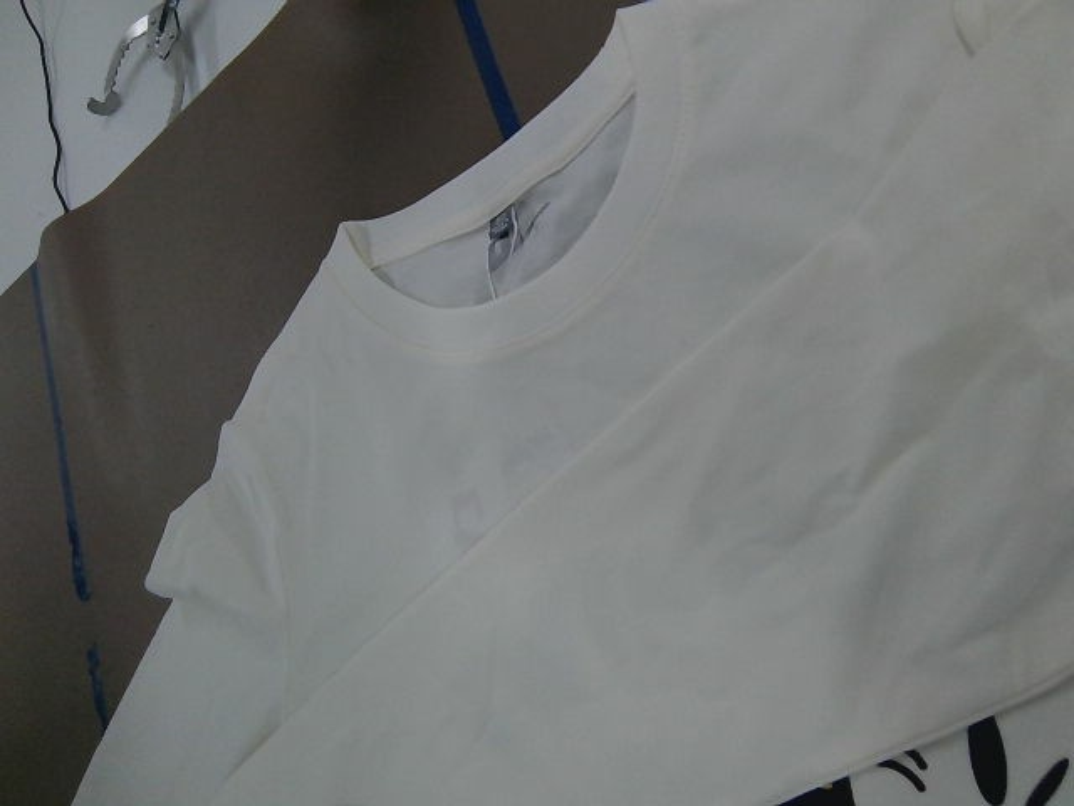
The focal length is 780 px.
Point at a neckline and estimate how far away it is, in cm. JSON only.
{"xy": [635, 66], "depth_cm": 31.9}
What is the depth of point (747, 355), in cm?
28.3
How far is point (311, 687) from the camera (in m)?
0.384
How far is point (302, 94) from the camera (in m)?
0.427
